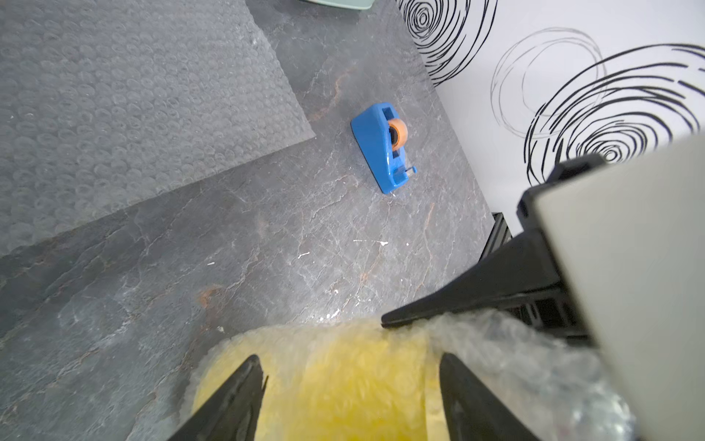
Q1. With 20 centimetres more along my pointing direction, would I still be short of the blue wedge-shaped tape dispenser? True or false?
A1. True

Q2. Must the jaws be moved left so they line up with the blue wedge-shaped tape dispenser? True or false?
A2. False

